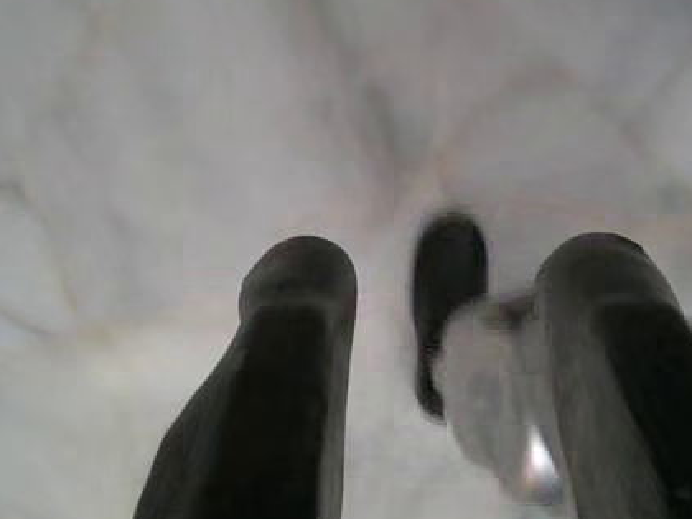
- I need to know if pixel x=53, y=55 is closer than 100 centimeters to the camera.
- Yes
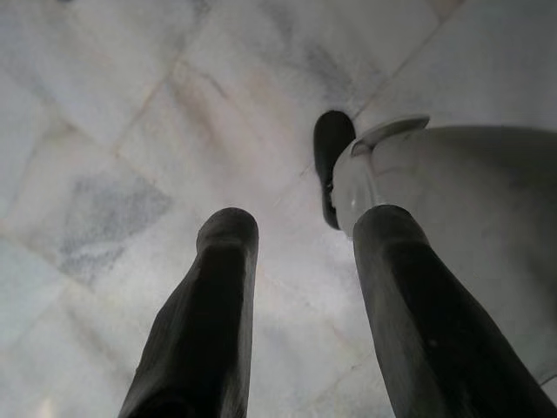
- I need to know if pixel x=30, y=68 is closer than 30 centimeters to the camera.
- No
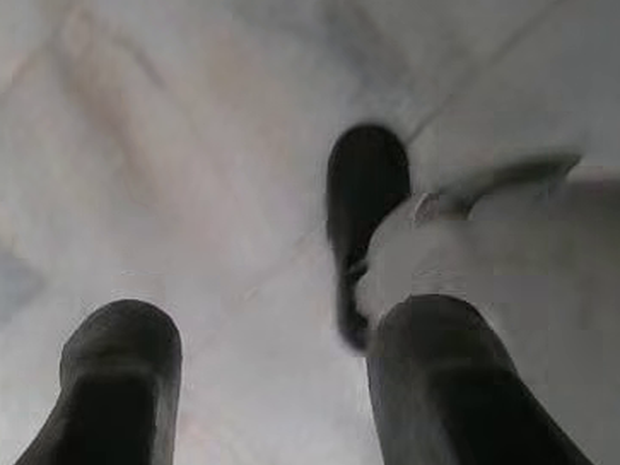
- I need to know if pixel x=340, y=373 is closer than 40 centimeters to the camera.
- No
